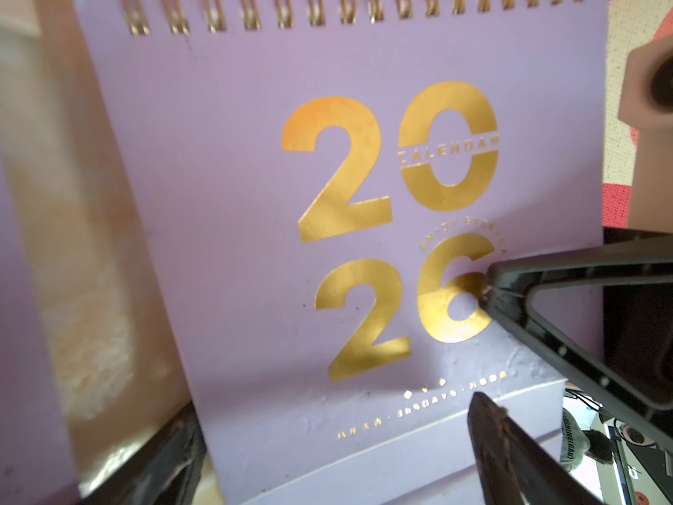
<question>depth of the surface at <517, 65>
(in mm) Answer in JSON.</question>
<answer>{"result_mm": 82}</answer>
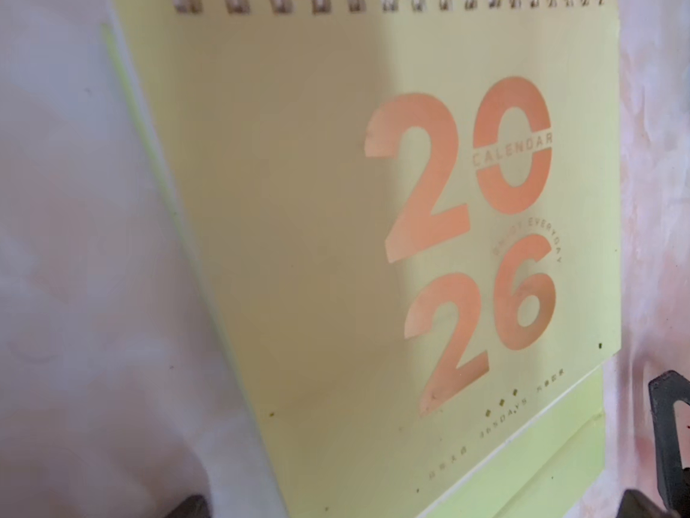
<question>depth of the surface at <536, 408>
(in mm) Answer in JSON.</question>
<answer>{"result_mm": 138}</answer>
